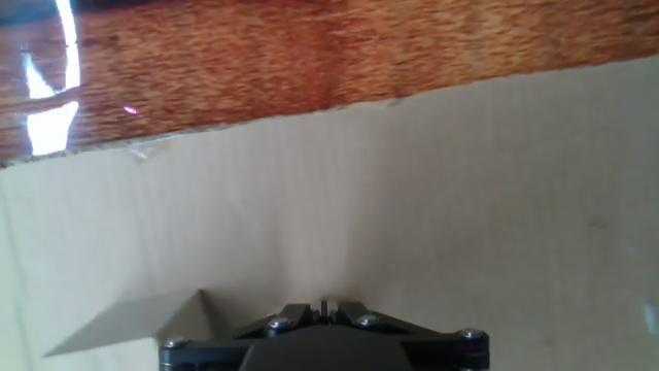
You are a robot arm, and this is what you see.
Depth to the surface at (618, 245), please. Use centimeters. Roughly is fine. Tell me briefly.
In this image, the depth of the surface at (618, 245) is roughly 25 cm.
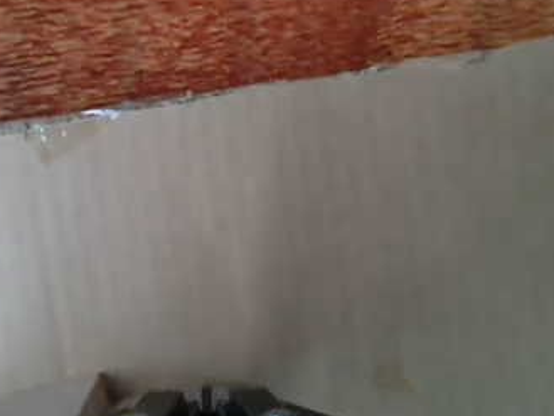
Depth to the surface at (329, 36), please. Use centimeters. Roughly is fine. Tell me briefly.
In this image, the depth of the surface at (329, 36) is roughly 26 cm.
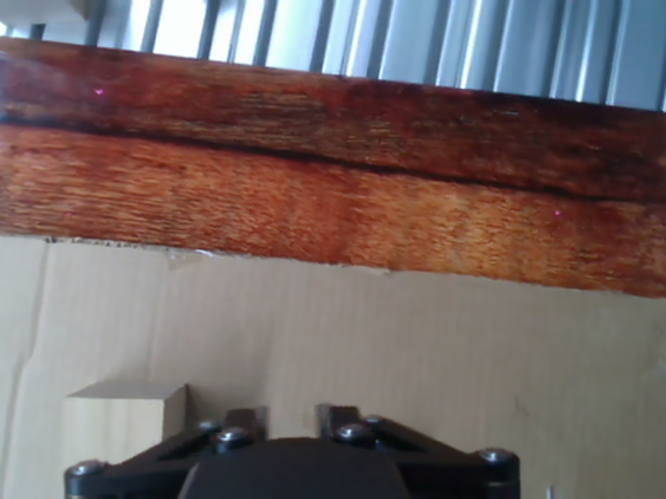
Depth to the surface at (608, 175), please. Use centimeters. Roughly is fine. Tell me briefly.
In this image, the depth of the surface at (608, 175) is roughly 44 cm.
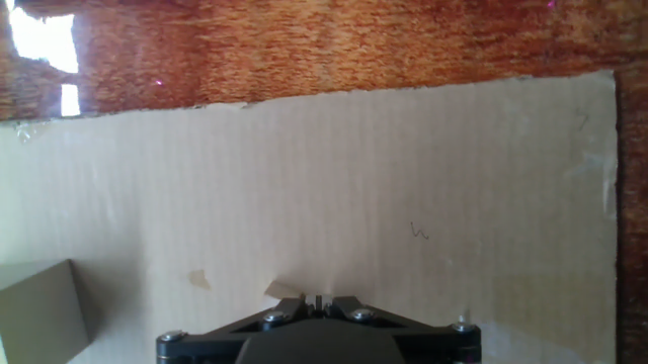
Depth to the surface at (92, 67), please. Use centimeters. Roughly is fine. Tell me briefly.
In this image, the depth of the surface at (92, 67) is roughly 28 cm.
